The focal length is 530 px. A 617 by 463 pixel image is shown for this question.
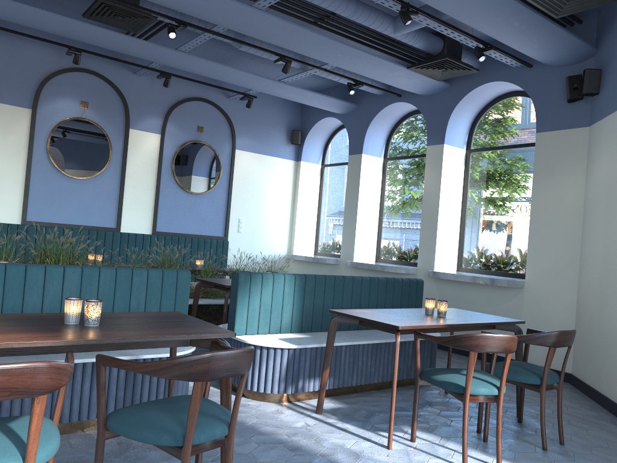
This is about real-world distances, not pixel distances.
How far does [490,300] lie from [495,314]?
175 mm

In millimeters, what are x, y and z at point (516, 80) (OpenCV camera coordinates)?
(2460, -1784, 6315)

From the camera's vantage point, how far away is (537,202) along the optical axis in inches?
236

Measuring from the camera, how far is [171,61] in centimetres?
684

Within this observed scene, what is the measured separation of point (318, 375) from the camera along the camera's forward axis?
13.7 feet

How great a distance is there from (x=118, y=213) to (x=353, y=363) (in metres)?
4.81

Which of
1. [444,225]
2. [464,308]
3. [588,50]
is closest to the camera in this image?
[588,50]

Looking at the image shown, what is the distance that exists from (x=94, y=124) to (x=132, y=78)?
0.92m

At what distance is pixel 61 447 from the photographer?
9.60 feet

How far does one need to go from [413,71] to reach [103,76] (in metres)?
4.34

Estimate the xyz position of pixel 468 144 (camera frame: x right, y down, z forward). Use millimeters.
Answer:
(2204, -1191, 7362)

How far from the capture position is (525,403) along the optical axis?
15.2ft

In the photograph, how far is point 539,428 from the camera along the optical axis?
3.94m

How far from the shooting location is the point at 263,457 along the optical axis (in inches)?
118

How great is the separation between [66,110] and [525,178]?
6.16 meters

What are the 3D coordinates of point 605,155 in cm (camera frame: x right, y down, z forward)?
(285, -72, 511)

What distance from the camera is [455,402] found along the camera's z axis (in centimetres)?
446

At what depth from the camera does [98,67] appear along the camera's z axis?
24.9ft

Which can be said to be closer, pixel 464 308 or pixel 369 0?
pixel 369 0

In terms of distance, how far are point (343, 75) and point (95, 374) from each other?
5197 millimetres

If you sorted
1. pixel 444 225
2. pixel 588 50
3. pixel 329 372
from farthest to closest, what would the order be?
pixel 444 225
pixel 588 50
pixel 329 372

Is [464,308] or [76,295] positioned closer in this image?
[76,295]
